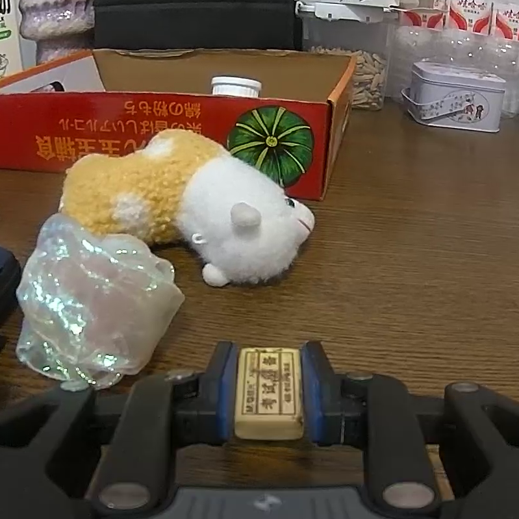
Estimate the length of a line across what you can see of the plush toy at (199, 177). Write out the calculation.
Physical size ≈ 6.2 cm
Edge pixels: (171, 242), (216, 142)
Apparent size = sqrt((216 - 171)^2 + (242 - 142)^2) = 110 px
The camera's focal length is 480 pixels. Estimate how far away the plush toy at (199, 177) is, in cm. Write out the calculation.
Distance = focal length * physical size / apparent size = 480 * 6.2 / 110 = 27.1 cm
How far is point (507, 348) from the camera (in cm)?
20.6
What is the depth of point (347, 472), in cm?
15.2
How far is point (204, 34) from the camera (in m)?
0.53
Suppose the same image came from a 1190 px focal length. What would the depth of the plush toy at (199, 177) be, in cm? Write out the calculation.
Distance = focal length * physical size / apparent size = 1190 * 6.2 / 110 = 67.1 cm
